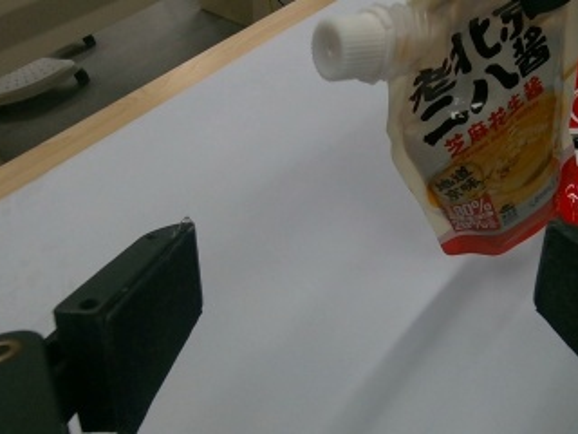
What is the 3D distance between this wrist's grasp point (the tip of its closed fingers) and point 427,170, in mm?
67

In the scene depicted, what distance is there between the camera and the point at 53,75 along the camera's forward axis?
5.342 ft

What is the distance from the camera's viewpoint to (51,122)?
1586 millimetres

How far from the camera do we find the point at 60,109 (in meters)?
1.629

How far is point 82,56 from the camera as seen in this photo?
1888mm

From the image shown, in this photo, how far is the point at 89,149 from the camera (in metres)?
0.393

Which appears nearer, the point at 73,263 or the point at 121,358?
the point at 121,358

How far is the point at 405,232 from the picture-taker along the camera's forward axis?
266 mm

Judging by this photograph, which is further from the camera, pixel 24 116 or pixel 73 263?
pixel 24 116

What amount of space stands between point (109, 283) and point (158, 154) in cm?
31.8

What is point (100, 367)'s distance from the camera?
0.214 feet

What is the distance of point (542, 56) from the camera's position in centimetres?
13.4

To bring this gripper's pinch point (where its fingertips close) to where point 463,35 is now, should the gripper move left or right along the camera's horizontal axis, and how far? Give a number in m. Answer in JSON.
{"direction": "right", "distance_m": 0.037}

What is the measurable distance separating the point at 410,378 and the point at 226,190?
19.8 cm

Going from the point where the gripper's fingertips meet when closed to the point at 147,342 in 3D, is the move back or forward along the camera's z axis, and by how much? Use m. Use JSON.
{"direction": "back", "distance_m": 0.036}

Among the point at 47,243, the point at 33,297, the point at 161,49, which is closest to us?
the point at 33,297

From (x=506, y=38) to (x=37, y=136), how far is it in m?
1.759

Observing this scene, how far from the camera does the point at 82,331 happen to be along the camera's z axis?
6.4cm

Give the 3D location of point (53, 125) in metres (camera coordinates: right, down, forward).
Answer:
(-0.892, -0.348, 1.566)

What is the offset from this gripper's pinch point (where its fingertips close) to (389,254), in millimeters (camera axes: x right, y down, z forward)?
(47, 18, 147)

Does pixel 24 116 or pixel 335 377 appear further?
pixel 24 116

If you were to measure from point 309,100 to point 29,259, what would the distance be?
0.270 m

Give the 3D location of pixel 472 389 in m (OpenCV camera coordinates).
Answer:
(0.097, 0.091, 0.198)

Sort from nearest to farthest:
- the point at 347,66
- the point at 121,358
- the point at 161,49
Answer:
the point at 121,358 < the point at 347,66 < the point at 161,49

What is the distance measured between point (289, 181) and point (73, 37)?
1.264 meters

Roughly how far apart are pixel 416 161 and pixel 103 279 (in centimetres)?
12.4

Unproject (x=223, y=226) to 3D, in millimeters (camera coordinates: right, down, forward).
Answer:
(-49, 7, 302)
